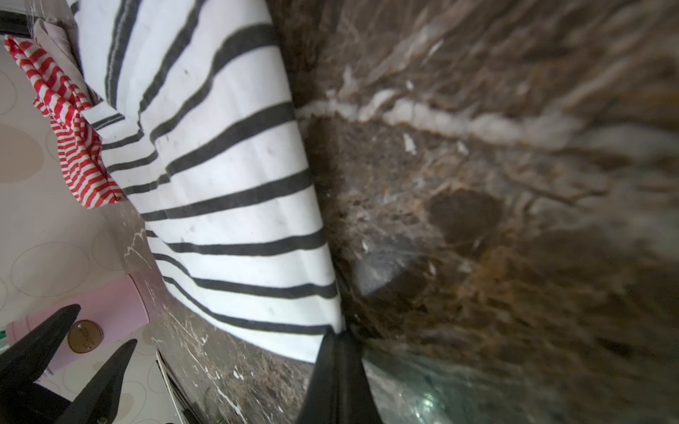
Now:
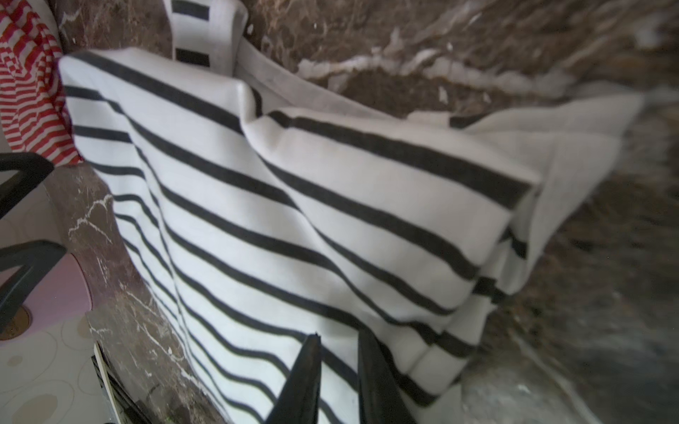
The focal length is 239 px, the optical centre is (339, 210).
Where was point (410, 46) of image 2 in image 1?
[366, 87]
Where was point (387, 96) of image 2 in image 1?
[349, 144]
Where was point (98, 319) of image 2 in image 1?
[155, 331]
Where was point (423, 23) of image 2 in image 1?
[376, 58]
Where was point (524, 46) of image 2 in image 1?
[504, 80]
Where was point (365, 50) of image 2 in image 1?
[320, 94]
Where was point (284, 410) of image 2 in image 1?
on the gripper
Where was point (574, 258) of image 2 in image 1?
[604, 361]
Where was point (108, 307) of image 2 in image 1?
[159, 323]
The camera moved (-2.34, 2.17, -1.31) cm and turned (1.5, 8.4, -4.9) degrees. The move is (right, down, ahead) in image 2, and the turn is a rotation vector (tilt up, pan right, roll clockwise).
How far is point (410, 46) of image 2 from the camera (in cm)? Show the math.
In image 1: (366, 87)
Lens distortion: small, but non-square pixels can throw off triangulation
Estimated depth ≈ 7.9 cm
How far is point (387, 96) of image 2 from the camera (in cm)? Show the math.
In image 1: (349, 144)
Lens distortion: small, but non-square pixels can throw off triangulation
Estimated depth ≈ 8.6 cm
